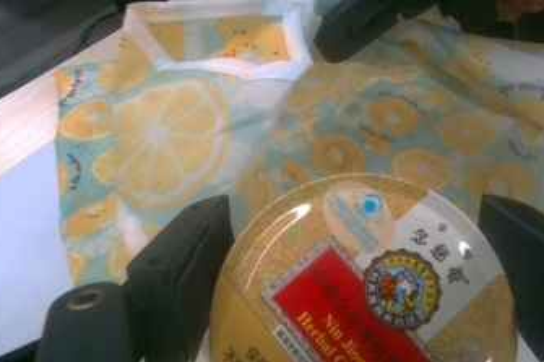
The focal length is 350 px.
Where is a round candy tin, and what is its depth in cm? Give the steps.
Position in the image: (361, 304)
Edges: (218, 281), (505, 281)
Span in the image = 505 − 218 = 287 px
True span ≈ 5.9 cm
Distance from the camera = focal length × true span ÷ span in the image = 350 × 5.9 ÷ 287 = 7.2 cm
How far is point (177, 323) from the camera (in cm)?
6.3
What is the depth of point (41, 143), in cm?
29.2
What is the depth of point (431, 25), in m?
0.181
